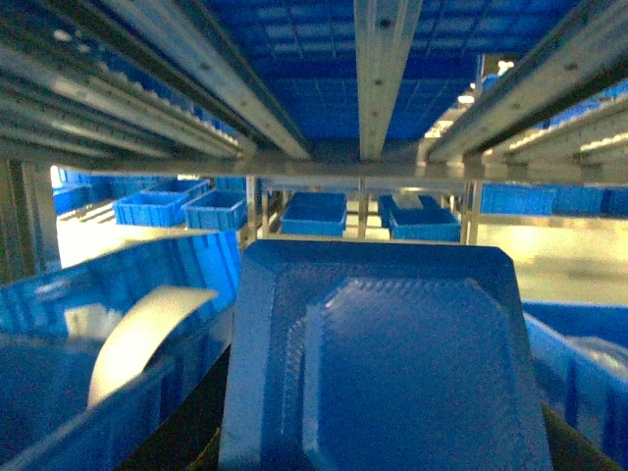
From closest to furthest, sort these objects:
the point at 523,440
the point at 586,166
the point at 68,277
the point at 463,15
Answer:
1. the point at 523,440
2. the point at 463,15
3. the point at 68,277
4. the point at 586,166

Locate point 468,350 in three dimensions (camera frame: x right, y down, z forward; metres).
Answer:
(0.023, 0.017, 0.063)

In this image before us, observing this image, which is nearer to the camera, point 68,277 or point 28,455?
point 28,455

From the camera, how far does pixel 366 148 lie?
0.740m

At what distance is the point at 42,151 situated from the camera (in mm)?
786

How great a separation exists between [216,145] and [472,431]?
820mm

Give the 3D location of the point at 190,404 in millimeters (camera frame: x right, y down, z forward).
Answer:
(-23, 27, 68)

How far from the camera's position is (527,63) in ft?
1.193

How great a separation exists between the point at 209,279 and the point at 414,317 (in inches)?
29.08

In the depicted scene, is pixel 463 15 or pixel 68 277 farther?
pixel 68 277

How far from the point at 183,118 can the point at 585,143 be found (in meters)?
0.653

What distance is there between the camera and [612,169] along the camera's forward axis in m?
0.767

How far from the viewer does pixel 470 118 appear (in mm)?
662

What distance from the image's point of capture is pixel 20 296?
0.615 m

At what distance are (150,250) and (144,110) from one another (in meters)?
0.212

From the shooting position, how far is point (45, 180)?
2.760 ft

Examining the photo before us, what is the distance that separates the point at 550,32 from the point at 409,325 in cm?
35.1

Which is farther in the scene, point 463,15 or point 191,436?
point 463,15

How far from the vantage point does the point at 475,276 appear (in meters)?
0.065

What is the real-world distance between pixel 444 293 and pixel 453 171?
79.5cm

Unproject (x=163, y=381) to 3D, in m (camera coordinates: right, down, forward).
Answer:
(-0.211, 0.180, 0.524)

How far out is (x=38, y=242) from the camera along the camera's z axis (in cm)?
84.4

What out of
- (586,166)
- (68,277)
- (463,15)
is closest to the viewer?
(463,15)
